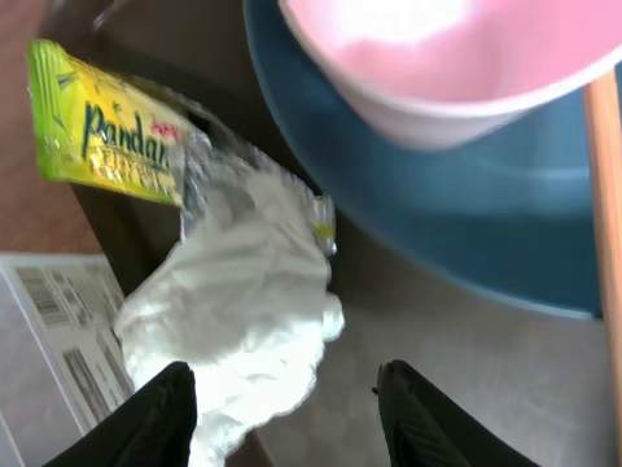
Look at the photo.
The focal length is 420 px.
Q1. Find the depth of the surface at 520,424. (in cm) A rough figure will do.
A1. Its depth is about 15 cm.

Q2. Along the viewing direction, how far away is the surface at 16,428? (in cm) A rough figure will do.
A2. 10 cm, roughly.

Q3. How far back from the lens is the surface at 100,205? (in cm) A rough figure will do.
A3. It's 18 cm away.

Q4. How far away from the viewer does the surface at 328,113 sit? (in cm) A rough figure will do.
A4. Roughly 14 cm.

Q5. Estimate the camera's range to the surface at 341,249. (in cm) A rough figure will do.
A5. The depth is 17 cm.

